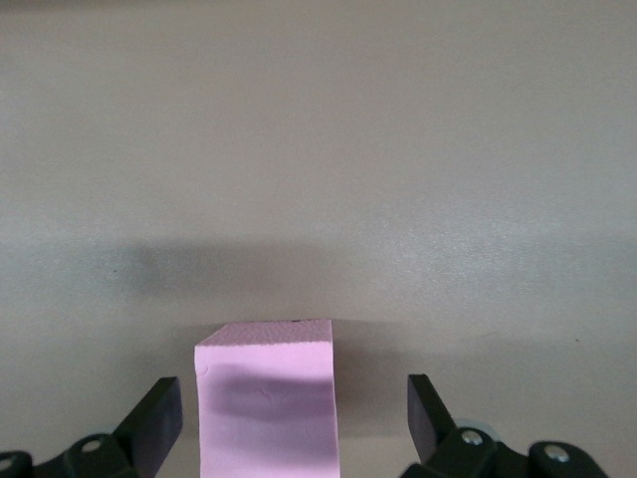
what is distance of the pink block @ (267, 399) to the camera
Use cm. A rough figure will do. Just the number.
16

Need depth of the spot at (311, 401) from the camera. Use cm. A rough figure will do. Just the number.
16

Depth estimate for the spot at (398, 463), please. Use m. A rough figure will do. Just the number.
0.22

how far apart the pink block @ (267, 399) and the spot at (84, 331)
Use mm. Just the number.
133

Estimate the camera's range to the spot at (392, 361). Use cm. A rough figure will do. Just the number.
22

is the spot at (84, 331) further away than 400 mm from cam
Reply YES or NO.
NO

